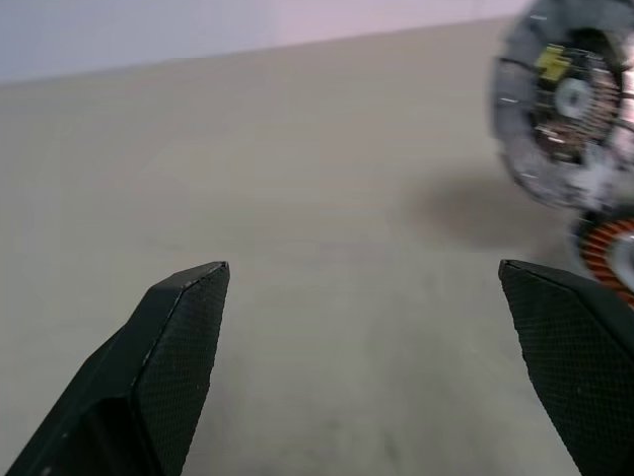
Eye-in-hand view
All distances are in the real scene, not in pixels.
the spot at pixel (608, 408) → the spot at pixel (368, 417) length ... 0.081 m
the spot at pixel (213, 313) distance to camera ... 0.092 m
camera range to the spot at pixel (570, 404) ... 0.074 m
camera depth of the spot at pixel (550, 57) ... 0.166 m
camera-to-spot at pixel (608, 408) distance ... 0.064 m
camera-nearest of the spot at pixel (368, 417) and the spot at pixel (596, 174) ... the spot at pixel (368, 417)
